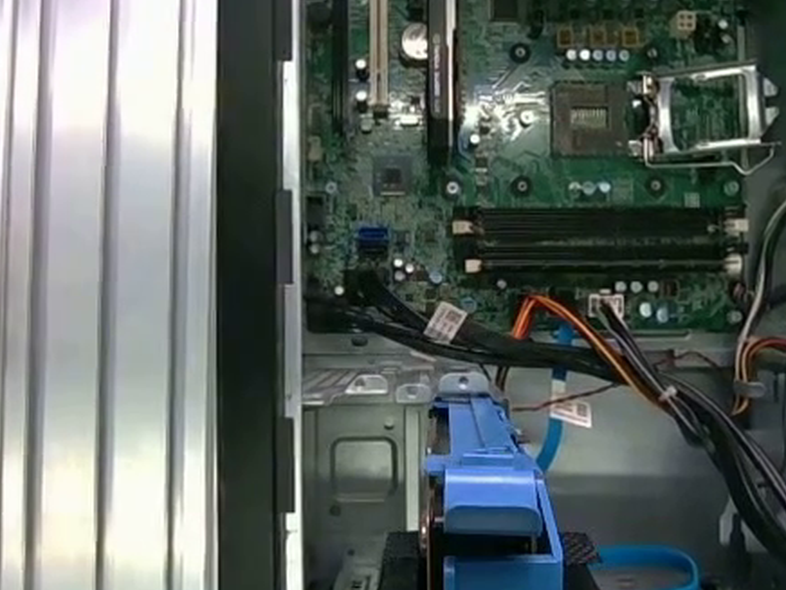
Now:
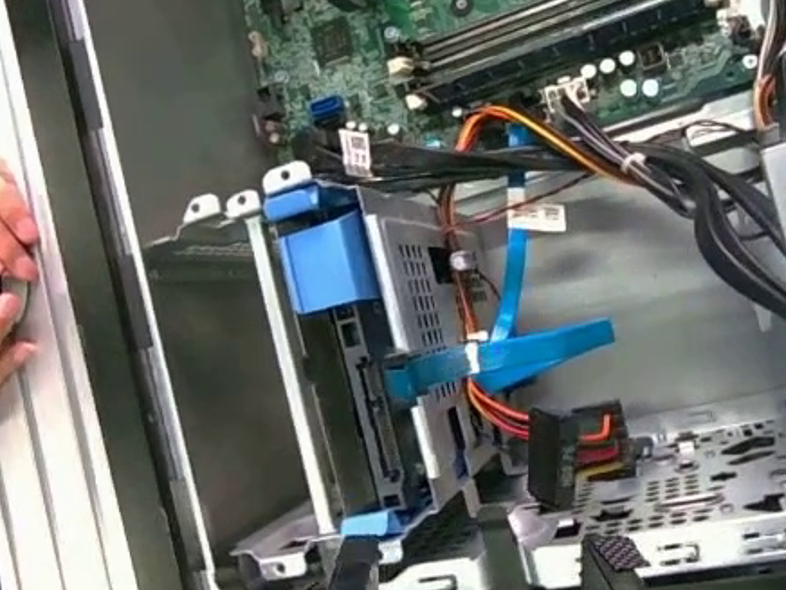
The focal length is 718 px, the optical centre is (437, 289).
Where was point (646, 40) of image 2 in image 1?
[669, 277]
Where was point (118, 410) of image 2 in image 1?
[246, 574]
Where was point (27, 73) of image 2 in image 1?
[226, 207]
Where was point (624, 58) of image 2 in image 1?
[651, 286]
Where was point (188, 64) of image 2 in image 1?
hidden
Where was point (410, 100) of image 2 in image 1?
[469, 263]
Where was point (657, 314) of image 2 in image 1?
[609, 491]
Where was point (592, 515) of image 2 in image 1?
out of view
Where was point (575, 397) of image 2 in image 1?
hidden
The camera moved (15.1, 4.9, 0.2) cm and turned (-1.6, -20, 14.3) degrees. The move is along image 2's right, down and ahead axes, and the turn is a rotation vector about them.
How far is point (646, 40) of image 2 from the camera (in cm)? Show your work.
Match in image 1: (669, 277)
Lens distortion: small
Without the rotation = (669, 277) rotated by (1.6, 20, -14.3) degrees = (978, 148)
Parallax in x = 978 - 646 = 332 px
Pixels from centre = 978 - 437 = 541 px
Depth = (focal length · move right - pixels from centre · move ahead) / parallax = (718 · 15.1 - 541 · 0.2) / 332 = (10841.8 - 108.2) / 332 = 10733.6 / 332 = 32.3 cm
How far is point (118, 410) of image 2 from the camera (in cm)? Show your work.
Match in image 1: (246, 574)
Lens distortion: small
Without the rotation = (246, 574) rotated by (1.6, 20, -14.3) degrees = (571, 554)
Parallax in x = 571 - 118 = 453 px
Pixels from centre = 571 - 437 = 134 px
Depth = (focal length · move right - pixels from centre · move ahead) / parallax = (718 · 15.1 - 134 · 0.2) / 453 = (10841.8 - 26.8) / 453 = 10815 / 453 = 23.9 cm
